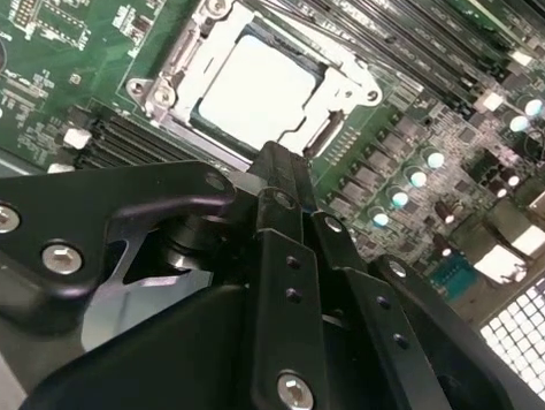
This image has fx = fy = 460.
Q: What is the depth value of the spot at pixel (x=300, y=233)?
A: 11.6 cm
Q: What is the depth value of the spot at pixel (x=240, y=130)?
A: 21.4 cm
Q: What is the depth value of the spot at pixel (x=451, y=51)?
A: 20.8 cm
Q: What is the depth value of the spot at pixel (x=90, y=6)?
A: 18.8 cm
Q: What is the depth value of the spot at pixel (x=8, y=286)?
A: 6.5 cm
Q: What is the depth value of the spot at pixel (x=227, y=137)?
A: 22.1 cm
